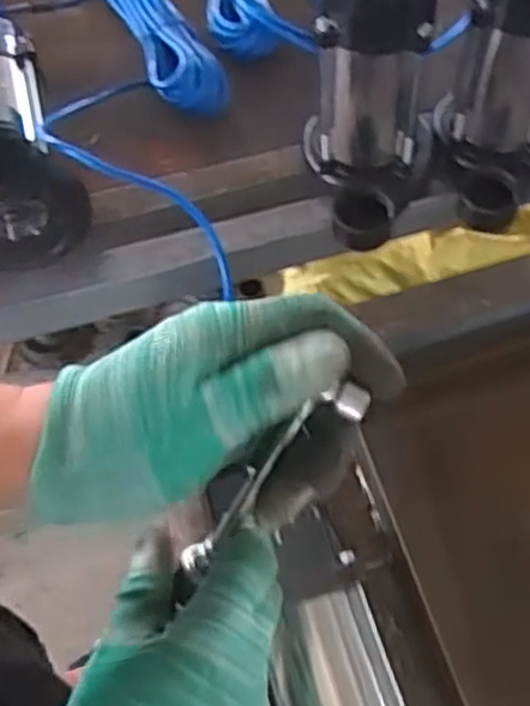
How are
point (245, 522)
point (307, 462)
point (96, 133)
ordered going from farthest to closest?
point (96, 133)
point (245, 522)
point (307, 462)

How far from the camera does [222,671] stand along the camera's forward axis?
0.347 m

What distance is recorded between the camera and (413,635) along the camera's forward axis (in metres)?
0.570

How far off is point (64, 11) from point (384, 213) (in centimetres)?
44.0

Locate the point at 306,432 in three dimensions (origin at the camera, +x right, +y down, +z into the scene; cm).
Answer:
(1.8, 3.3, 34.6)

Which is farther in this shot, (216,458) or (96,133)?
(96,133)

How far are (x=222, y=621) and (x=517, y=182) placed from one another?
49.6 cm

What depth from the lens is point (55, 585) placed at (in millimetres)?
1447

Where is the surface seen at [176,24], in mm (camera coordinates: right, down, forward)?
(-88, -329, 792)

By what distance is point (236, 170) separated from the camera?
75.2cm

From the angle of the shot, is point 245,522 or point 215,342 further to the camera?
point 245,522

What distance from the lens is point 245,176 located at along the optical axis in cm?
75.3

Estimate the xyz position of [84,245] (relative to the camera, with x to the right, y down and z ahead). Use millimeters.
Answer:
(-158, -96, 719)

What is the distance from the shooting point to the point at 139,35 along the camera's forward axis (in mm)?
812

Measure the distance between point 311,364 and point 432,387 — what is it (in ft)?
1.699

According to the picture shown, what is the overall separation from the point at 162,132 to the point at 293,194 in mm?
152

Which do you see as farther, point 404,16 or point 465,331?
point 465,331

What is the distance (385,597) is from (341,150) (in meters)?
0.371

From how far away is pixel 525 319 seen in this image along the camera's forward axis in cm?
72.5

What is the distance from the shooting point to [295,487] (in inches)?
13.62

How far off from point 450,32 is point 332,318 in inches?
22.37

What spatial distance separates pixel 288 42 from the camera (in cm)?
78.6

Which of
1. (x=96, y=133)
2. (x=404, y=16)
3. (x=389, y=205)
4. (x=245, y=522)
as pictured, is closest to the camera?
(x=245, y=522)
